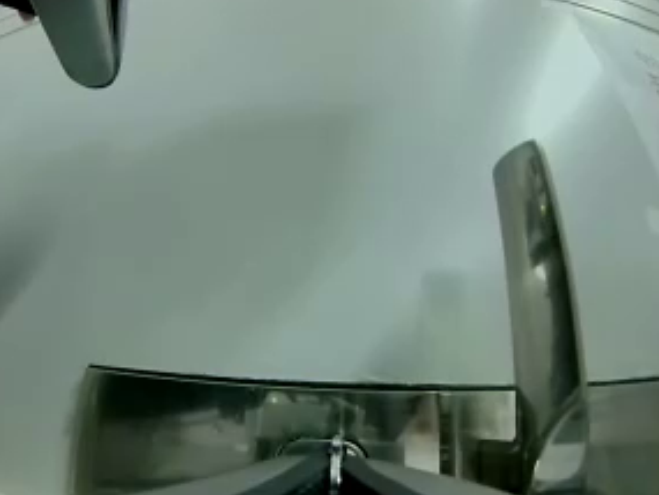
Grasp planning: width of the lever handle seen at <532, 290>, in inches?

0.8 in

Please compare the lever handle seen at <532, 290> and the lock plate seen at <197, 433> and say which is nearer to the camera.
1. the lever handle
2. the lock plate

1.

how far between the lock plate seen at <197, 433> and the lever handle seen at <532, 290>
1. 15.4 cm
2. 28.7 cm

1.

